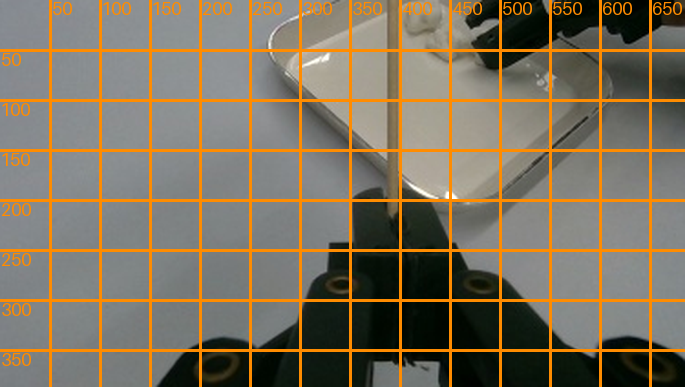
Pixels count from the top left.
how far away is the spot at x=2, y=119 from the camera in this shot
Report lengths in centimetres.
The spot at x=2, y=119 sits about 19.5 cm away.
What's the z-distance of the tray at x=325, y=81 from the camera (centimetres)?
I'd say 22.4 cm.
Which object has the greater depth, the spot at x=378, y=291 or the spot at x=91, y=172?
The spot at x=91, y=172 is farther.
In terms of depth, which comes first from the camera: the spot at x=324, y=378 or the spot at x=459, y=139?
The spot at x=324, y=378 is closer to the camera.
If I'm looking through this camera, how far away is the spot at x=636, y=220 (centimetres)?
Looks like 18.7 cm.
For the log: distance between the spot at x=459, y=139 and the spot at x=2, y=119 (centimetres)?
22.8 cm or so.
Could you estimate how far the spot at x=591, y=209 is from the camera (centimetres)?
About 18.9 cm.
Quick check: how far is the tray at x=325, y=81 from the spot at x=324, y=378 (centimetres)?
About 19.5 cm.
